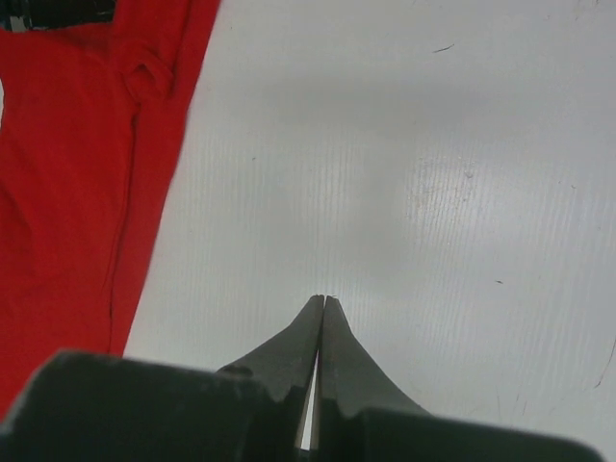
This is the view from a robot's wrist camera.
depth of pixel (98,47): 277 millimetres
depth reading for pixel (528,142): 266 millimetres
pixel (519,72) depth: 255 millimetres
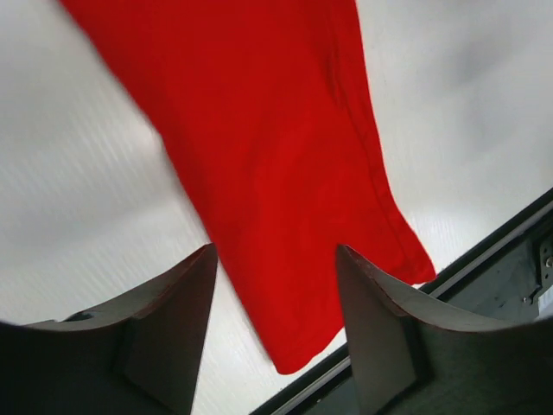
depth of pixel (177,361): 90 millimetres
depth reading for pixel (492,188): 344 millimetres
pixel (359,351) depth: 104 millimetres
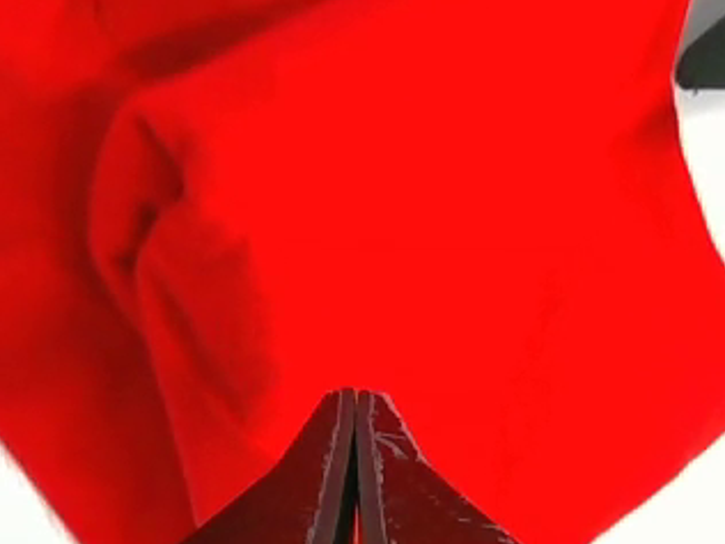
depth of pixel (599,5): 210 millimetres
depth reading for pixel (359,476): 109 millimetres
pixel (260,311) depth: 176 millimetres
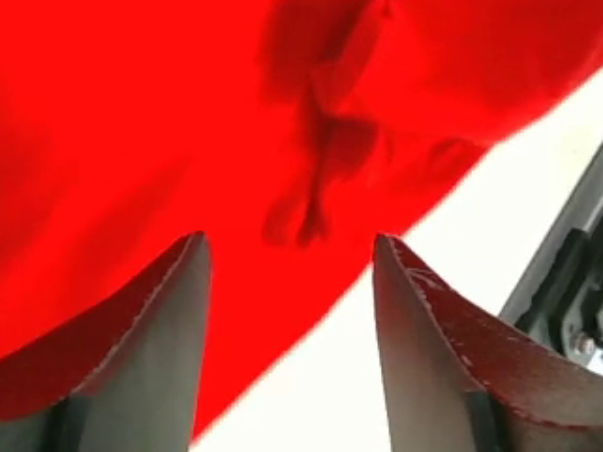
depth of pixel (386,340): 130 millimetres
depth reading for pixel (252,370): 226 millimetres
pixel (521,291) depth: 416 millimetres
